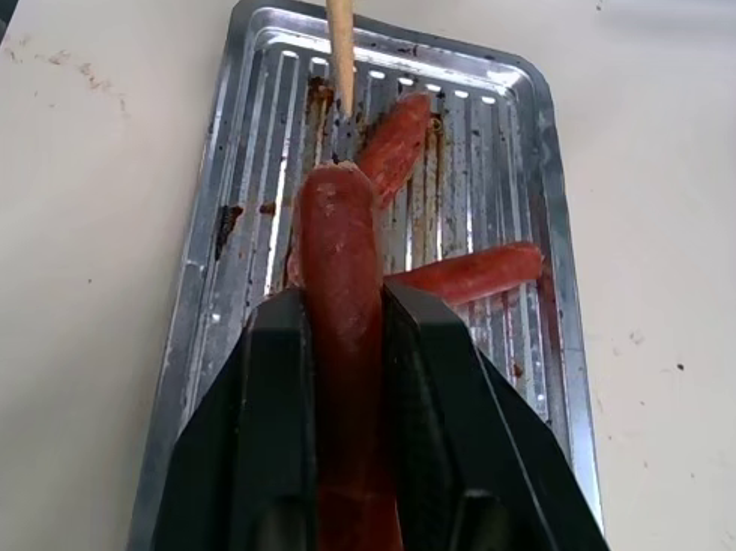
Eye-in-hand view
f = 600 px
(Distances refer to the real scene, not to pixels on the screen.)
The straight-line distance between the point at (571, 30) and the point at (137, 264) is 0.23 metres.
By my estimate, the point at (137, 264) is 0.18 metres from the camera.
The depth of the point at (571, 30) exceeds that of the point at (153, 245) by 0.10 metres.
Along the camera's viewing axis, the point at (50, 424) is 0.16 metres out.
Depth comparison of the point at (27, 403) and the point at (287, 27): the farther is the point at (287, 27).
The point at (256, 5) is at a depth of 0.22 metres.
